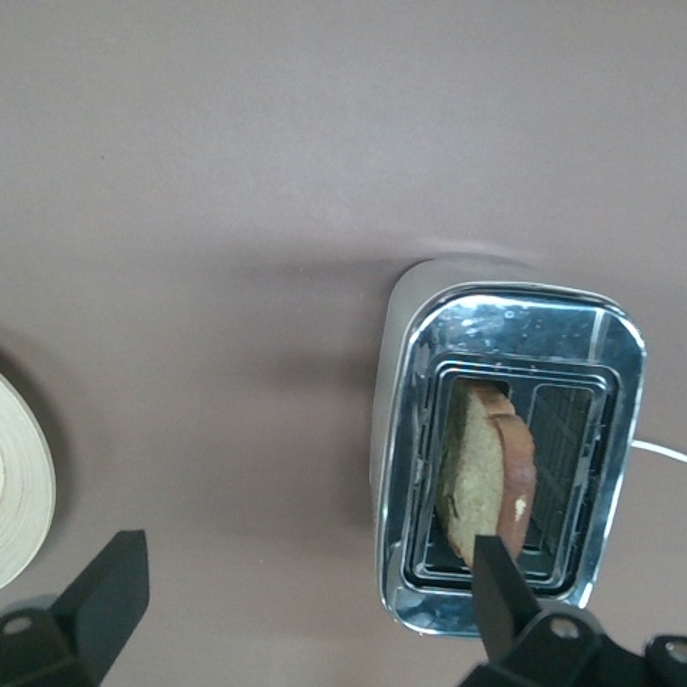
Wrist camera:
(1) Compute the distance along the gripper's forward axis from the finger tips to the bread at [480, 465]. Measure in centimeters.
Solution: approx. 16.1 cm
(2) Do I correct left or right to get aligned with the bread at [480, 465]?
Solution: right
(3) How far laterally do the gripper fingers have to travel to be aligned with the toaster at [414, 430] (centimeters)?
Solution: right: 5.1 cm
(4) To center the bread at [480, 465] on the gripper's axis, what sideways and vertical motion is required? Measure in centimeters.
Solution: right: 8.8 cm; down: 3.0 cm
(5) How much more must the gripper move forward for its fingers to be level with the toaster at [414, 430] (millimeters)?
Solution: approx. 185 mm
